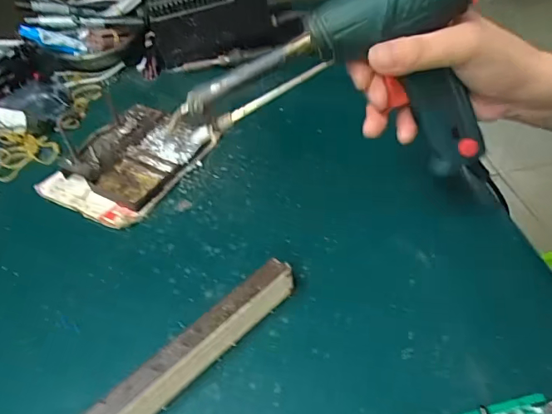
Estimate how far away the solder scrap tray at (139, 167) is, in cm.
45.8
